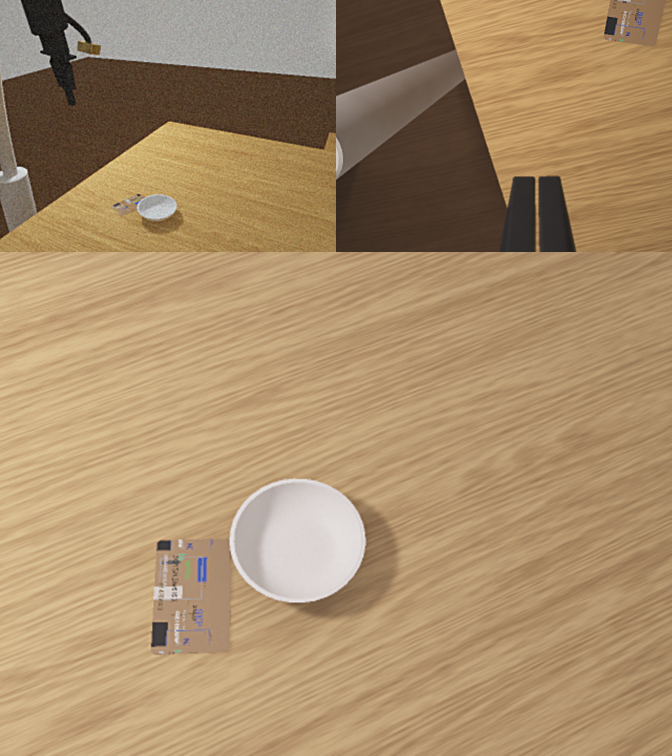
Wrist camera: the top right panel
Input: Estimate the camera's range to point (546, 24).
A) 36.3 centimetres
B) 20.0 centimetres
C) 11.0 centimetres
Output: A) 36.3 centimetres
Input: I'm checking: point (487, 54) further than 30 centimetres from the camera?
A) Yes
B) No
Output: A) Yes
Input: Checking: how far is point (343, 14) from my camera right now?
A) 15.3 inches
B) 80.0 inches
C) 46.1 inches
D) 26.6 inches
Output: C) 46.1 inches
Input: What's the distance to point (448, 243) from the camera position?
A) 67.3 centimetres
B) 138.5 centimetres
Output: B) 138.5 centimetres
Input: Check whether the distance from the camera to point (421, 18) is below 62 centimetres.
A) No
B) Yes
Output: A) No
